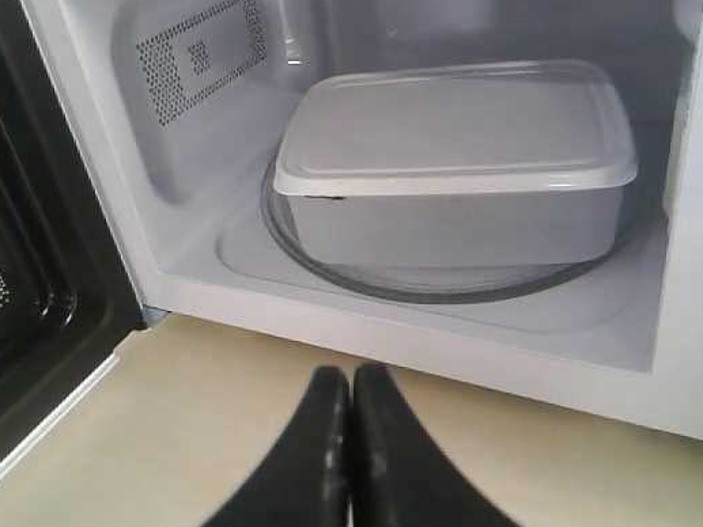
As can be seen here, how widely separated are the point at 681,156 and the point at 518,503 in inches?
6.77

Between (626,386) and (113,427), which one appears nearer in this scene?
(626,386)

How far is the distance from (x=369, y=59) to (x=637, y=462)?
15.34 inches

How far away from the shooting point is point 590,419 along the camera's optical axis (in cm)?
34.9

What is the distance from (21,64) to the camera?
32.0 cm

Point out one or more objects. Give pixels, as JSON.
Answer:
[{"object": "glass turntable", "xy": [464, 288]}]

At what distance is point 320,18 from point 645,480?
0.416 metres

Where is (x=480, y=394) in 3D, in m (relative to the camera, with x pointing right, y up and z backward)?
(0.071, -0.072, -0.372)

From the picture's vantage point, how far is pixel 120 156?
1.215ft

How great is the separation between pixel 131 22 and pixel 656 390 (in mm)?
335

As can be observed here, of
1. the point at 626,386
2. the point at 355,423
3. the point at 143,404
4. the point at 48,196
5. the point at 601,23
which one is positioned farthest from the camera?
the point at 601,23

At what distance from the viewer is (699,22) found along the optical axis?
0.214m

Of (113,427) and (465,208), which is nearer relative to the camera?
(465,208)

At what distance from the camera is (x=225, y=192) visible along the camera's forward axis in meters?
0.469

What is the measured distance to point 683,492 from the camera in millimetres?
309

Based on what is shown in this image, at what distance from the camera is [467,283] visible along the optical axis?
0.361 metres

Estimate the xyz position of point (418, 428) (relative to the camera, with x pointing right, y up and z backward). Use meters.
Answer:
(0.009, -0.023, -0.094)

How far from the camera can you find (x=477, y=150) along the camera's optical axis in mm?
344
